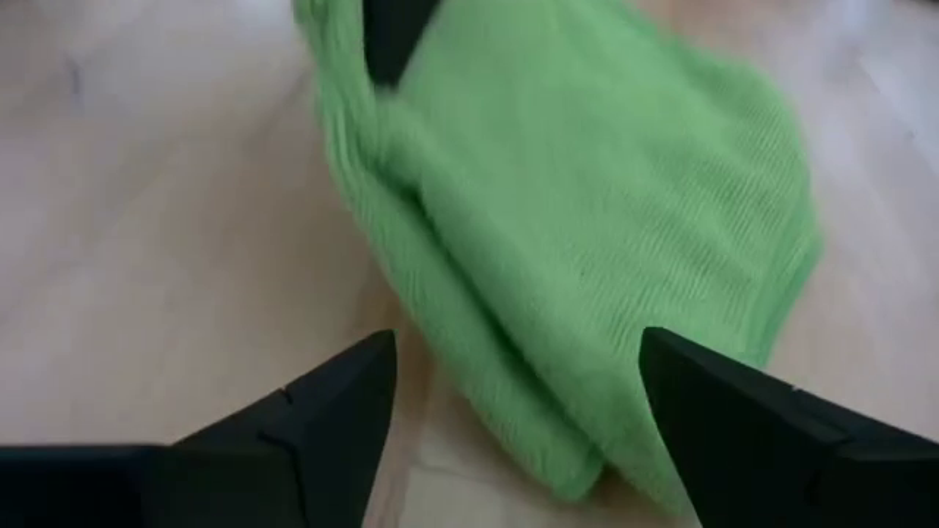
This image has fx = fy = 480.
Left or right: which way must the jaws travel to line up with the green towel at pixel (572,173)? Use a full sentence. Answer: With respect to the fingers, the green towel at pixel (572,173) is located on the right.
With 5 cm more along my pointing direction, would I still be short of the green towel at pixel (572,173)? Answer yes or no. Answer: Yes.
